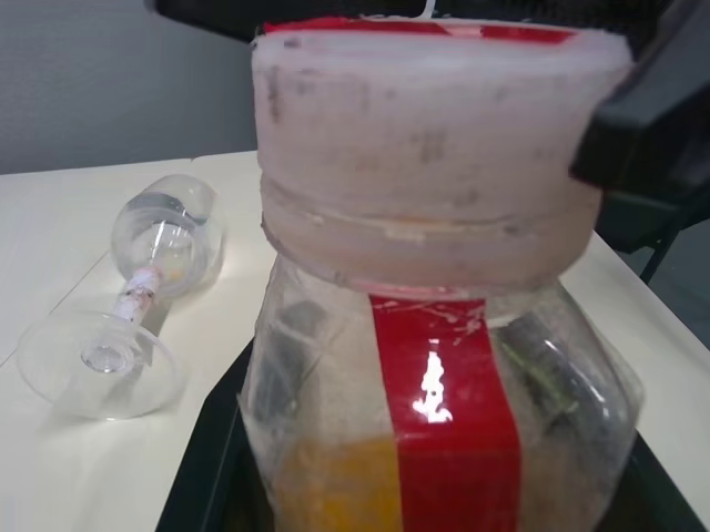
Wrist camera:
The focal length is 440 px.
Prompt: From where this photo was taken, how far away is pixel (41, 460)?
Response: 211 millimetres

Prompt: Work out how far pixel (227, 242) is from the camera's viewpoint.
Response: 366 millimetres

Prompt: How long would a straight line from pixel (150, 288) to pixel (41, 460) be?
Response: 112 millimetres

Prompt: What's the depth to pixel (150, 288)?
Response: 287 millimetres

